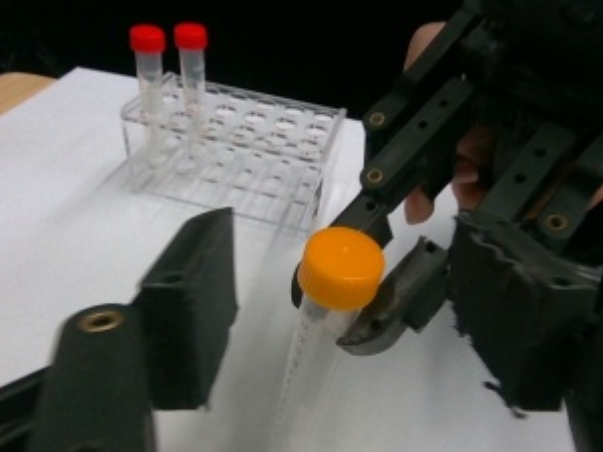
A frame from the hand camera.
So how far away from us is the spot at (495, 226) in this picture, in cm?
9.0 centimeters.

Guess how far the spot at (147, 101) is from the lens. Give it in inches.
12.3 inches.

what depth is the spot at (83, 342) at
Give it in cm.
6.3 centimeters.

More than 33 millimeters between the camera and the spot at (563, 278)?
Yes.

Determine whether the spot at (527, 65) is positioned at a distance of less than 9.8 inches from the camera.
Yes.

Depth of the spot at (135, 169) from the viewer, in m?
0.345 meters.

